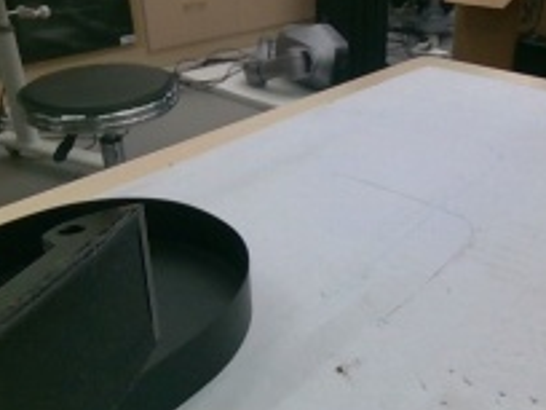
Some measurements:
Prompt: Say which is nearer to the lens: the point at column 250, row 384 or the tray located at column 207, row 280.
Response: The point at column 250, row 384.

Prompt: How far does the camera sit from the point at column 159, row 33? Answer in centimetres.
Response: 292.9 cm.

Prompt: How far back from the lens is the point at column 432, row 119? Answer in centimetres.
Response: 55.5 cm.

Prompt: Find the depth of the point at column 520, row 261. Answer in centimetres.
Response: 33.8 cm.

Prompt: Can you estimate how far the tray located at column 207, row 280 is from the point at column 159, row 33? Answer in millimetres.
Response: 2775 mm.

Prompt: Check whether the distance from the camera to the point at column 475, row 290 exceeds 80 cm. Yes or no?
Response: No.

